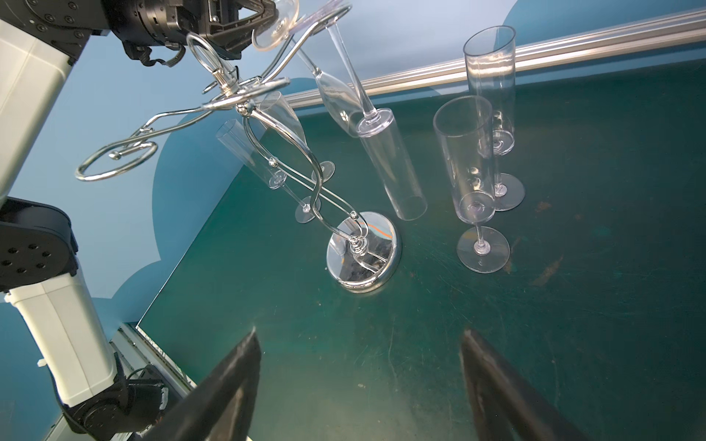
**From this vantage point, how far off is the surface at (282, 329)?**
~44.9 centimeters

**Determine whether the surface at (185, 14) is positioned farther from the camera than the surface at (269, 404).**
no

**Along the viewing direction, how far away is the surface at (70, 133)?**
~56.3 centimeters

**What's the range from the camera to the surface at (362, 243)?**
~44.1 centimeters

